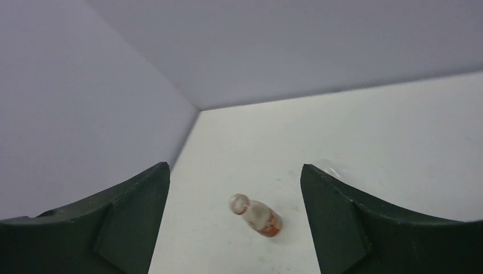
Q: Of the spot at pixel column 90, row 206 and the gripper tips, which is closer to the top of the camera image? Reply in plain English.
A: The gripper tips are nearer the top of the camera image than the spot at pixel column 90, row 206.
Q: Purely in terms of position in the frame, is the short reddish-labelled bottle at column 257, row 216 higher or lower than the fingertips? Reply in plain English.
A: The short reddish-labelled bottle at column 257, row 216 is lower in the frame.
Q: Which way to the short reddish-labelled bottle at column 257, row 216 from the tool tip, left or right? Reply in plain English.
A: From the hand's current position, the short reddish-labelled bottle at column 257, row 216 is to the right.
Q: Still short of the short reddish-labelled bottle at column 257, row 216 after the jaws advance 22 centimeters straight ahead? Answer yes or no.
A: No.
